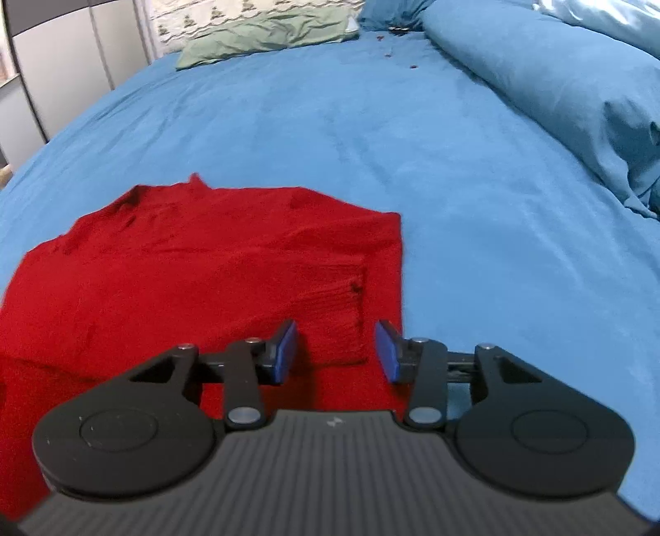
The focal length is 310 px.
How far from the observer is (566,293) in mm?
157

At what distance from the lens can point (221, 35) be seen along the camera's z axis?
0.762 meters

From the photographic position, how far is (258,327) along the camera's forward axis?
0.493 ft

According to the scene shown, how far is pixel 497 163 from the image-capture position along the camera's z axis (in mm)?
255

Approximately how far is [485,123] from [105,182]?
1.567 ft

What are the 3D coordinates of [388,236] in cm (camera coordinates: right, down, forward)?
(3.3, -1.6, 18.7)

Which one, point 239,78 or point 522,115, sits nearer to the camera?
point 522,115

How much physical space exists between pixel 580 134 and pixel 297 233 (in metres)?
0.341

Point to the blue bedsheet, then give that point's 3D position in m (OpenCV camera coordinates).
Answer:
(474, 185), at (0.116, -0.064, 0.232)

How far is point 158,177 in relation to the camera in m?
0.283

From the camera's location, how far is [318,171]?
10.11 inches

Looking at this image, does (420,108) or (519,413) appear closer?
(519,413)

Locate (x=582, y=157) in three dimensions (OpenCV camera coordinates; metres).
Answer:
(0.286, -0.122, 0.254)

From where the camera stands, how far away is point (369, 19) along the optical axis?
2.938 ft

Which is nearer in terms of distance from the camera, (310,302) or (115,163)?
(310,302)

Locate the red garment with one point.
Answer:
[198,264]

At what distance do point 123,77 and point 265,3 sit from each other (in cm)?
77.6

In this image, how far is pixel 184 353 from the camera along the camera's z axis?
82mm

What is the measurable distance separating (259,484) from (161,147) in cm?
41.4
